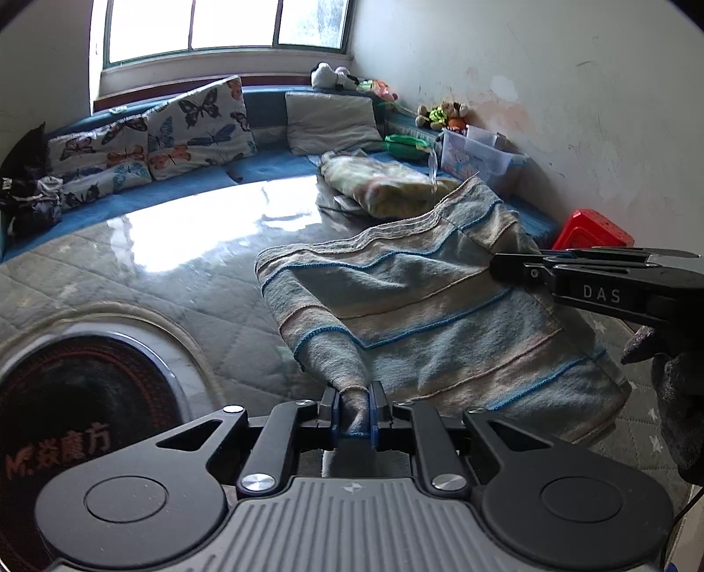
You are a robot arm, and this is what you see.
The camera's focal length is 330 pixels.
1. How far is it from the surface at [493, 155] over to the surface at [542, 71]?
615mm
2. Which is farther from the spot the photo was taken from, the folded blue-grey striped cloth at [423, 304] or the surface at [282, 158]? If it isn't there, say "null".
the surface at [282, 158]
3. Could you estimate how far the surface at [315, 117] is from the camera?
1686mm
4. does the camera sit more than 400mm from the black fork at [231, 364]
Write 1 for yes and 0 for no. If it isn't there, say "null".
null
5. Where in the image do you see the quilted table, and how far from the camera (in mm)? If it isn't there, say "null".
[185, 291], 272mm
